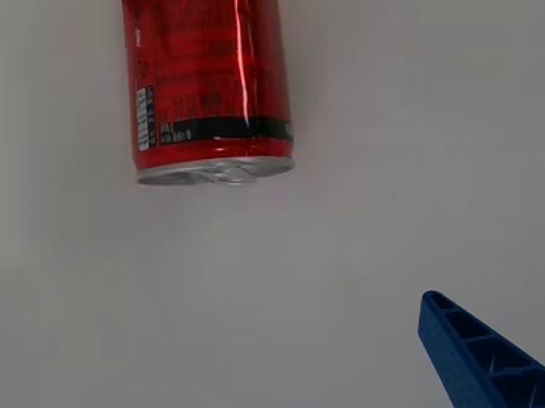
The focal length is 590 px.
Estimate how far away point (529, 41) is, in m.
0.203
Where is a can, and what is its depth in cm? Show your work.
Pixel: (204, 24)
Opposite edges: (124, 18), (278, 7)
Size in the image = √((278 − 124)² + (18 − 7)²) = 154 px
True size ≈ 5.0 cm
Depth = focal length × true size ÷ size in the image = 590 × 5.0 ÷ 154 = 19.2 cm
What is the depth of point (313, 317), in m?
0.205
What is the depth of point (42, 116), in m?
0.235
